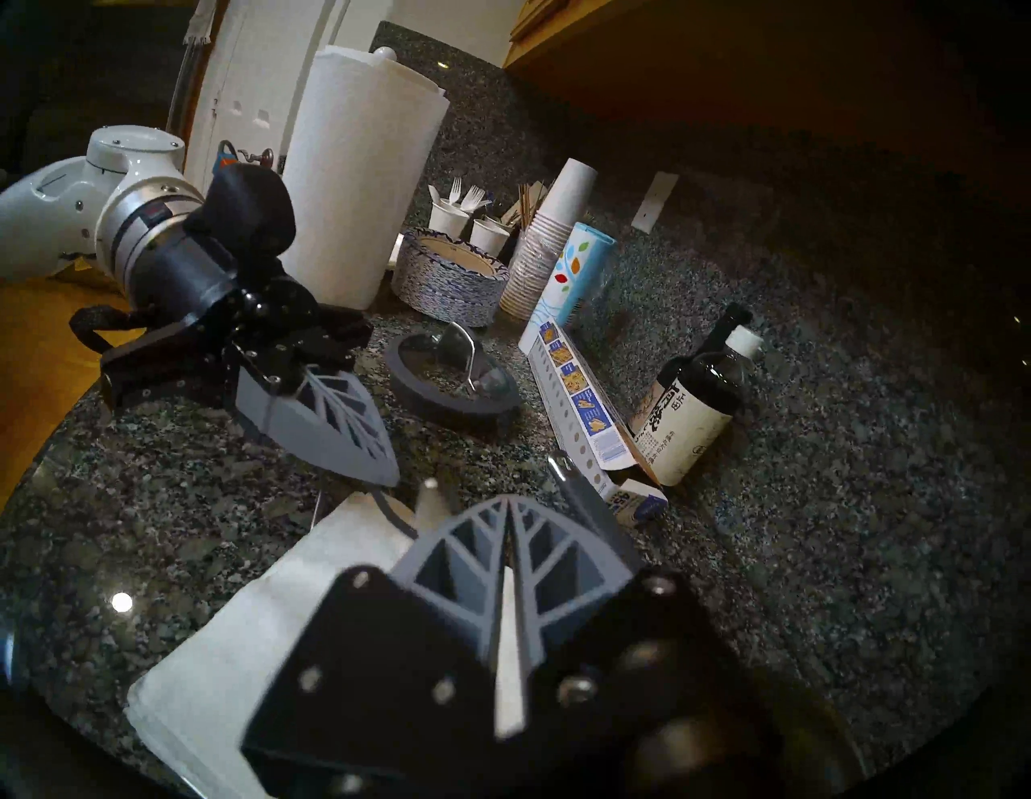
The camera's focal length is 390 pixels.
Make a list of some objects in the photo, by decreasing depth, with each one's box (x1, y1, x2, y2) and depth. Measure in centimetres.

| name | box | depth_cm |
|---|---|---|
| small white cup | [470, 219, 510, 257] | 85.3 |
| small white cup | [428, 203, 469, 240] | 83.1 |
| paper cup stack | [500, 159, 597, 320] | 70.0 |
| light blue cylindrical container | [520, 223, 616, 354] | 55.1 |
| patterned paper bowl stack | [391, 228, 509, 327] | 54.6 |
| black bottle | [627, 302, 753, 435] | 41.1 |
| black round ring | [384, 331, 522, 433] | 37.9 |
| white paper towel roll | [282, 46, 449, 310] | 37.8 |
| bottle with white cap | [634, 325, 762, 486] | 36.7 |
| white paper napkin | [126, 494, 523, 799] | 10.8 |

